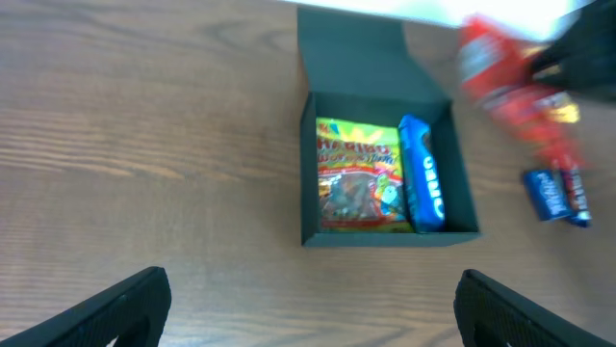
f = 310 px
how much further forward from the gripper tips to the blue packet at (424, 198)
Answer:
10.9 in.
Left of the end effector or right of it, where's the blue packet at (424, 198)?
Answer:
Right.
